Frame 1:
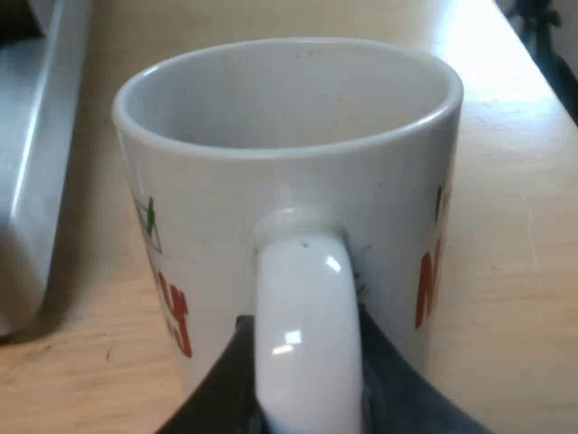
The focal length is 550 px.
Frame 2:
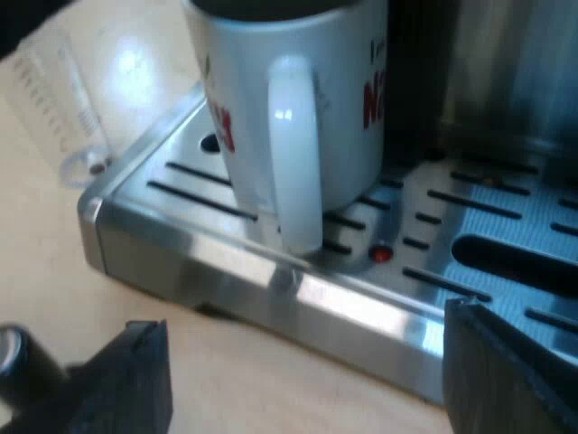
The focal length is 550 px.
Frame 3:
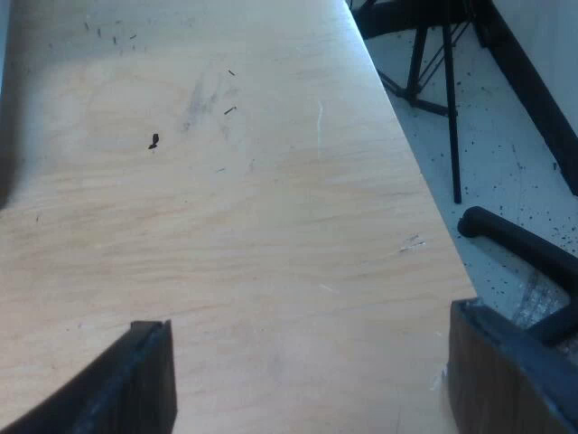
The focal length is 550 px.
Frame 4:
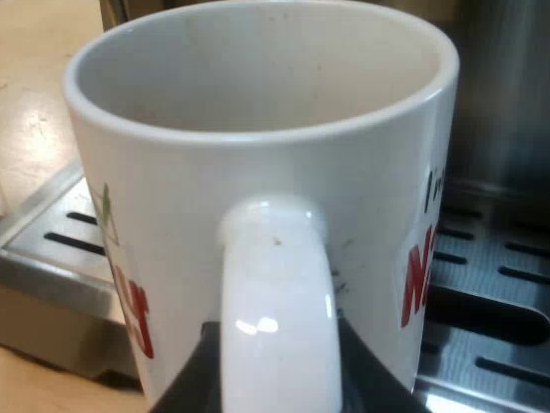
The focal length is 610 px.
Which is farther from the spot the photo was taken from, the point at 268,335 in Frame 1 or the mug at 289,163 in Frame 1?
The mug at 289,163 in Frame 1

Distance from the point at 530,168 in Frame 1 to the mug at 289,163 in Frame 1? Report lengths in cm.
About 21.2 centimeters

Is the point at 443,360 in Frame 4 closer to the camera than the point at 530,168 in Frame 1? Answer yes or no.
Yes

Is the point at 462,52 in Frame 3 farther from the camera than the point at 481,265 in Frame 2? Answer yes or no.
Yes

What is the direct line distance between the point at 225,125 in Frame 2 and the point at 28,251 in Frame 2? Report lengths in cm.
About 17.8 centimeters

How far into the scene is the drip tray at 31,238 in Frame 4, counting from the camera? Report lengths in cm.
About 27.2 centimeters

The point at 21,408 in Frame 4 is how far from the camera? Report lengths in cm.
About 26.6 centimeters

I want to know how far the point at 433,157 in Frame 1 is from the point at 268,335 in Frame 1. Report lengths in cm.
About 6.8 centimeters

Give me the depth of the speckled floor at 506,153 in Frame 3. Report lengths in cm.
About 131.8 centimeters

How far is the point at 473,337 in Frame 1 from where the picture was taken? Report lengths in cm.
About 22.5 centimeters

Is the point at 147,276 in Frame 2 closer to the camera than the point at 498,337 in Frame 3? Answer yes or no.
No

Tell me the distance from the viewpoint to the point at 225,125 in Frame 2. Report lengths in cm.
About 23.1 centimeters

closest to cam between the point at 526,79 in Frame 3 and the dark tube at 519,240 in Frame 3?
The dark tube at 519,240 in Frame 3

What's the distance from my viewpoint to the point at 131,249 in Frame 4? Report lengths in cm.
About 13.0 centimeters

